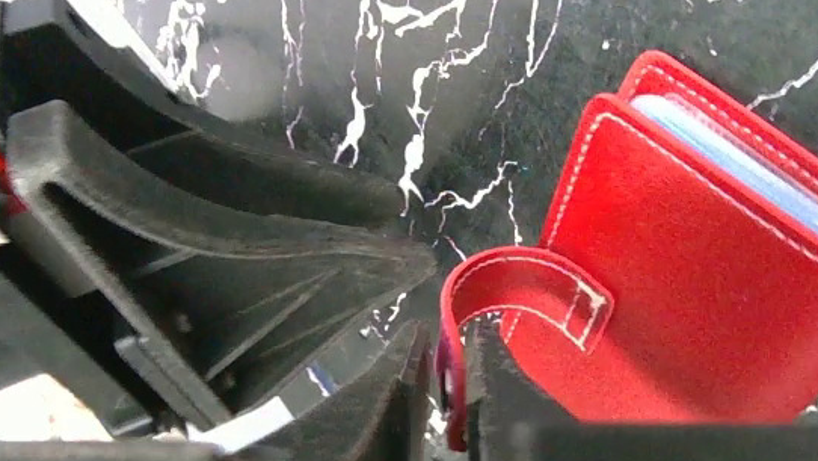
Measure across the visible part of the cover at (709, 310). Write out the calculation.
Real size ≈ 7.1 cm
Edges: (558, 188), (817, 398)
Apparent size = √((817 − 558)² + (398 − 188)²) = 333 px
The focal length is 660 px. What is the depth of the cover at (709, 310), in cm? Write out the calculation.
Depth = focal length × real size / apparent size = 660 × 7.1 / 333 = 14.1 cm
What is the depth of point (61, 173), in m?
0.119
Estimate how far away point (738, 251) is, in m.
0.127
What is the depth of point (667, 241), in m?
0.138
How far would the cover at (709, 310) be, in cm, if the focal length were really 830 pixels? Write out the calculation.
Depth = focal length × real size / apparent size = 830 × 7.1 / 333 = 17.7 cm
